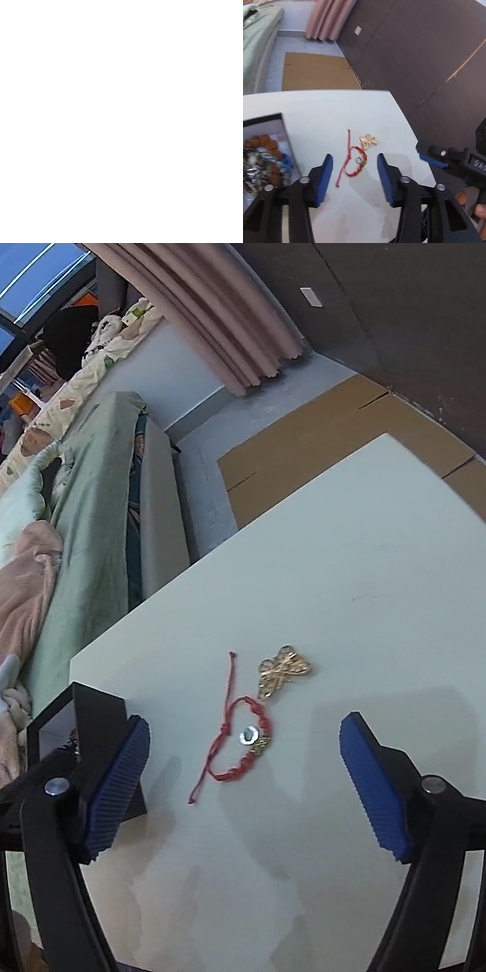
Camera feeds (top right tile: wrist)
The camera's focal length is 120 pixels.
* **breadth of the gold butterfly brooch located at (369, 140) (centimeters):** 3
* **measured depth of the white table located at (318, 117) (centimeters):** 24
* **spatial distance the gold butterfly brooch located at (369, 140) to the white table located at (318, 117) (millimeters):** 117
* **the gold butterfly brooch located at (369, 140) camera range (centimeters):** 26
